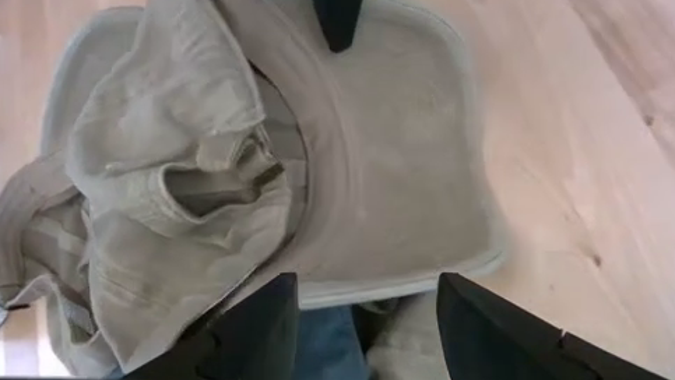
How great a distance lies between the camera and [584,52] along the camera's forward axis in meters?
0.260

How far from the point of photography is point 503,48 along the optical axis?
279mm

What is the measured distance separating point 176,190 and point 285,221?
51 millimetres

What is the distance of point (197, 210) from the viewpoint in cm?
20.4

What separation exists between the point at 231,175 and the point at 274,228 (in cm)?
3.2

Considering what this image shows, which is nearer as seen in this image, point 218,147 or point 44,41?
point 218,147

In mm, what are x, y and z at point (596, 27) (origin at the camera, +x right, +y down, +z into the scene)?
(143, -90, 261)

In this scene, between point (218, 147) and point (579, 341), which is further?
point (218, 147)

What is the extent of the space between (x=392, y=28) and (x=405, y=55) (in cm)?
1.6

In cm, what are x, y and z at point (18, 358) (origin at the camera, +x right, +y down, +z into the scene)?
(-28.5, 15.0, 37.9)

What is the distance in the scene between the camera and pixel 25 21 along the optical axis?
513 millimetres

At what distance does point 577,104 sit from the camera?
0.254 meters

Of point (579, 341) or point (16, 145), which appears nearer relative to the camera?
point (579, 341)

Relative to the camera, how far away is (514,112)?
26.6 cm

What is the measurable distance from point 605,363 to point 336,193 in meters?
0.168

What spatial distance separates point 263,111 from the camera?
0.656ft

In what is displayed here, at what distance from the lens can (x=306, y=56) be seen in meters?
0.229

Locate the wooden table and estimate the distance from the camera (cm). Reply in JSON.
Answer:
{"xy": [649, 129], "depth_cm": 23.7}
